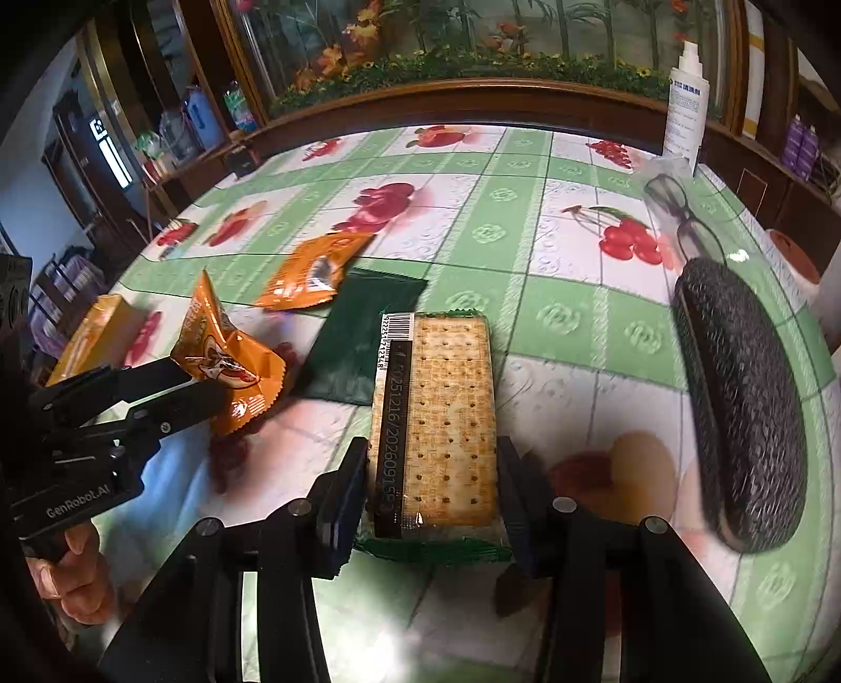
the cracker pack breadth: 45 millimeters
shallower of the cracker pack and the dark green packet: the cracker pack
